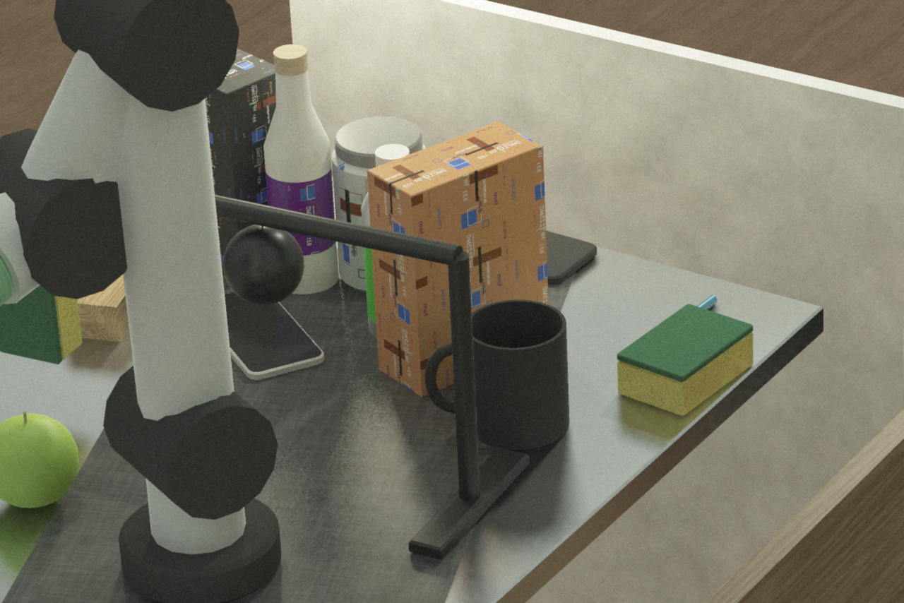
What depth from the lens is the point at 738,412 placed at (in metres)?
3.55

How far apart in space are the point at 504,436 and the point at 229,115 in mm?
423

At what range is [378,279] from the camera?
3126 millimetres

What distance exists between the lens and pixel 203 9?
2.64 metres

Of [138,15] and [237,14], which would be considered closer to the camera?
[138,15]

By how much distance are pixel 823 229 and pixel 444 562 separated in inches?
26.09

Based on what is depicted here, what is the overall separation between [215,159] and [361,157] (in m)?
0.15

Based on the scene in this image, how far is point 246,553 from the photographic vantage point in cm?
286.4

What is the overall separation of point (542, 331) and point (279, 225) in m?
0.28

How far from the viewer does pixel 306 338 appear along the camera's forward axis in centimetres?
321.6

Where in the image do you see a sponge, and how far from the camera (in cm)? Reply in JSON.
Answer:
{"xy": [685, 359], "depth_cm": 309.3}

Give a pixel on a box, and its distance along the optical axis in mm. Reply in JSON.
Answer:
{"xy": [470, 211], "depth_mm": 3085}

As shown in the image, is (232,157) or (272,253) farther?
(232,157)

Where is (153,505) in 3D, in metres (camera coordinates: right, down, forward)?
(-0.237, 0.162, 2.864)

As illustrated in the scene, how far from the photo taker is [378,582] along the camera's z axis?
113.47 inches

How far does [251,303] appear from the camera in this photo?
10.748 feet

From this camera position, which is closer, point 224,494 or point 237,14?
point 224,494

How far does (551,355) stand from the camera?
301.9cm

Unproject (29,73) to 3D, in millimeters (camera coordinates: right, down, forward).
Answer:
(-665, -358, 5674)
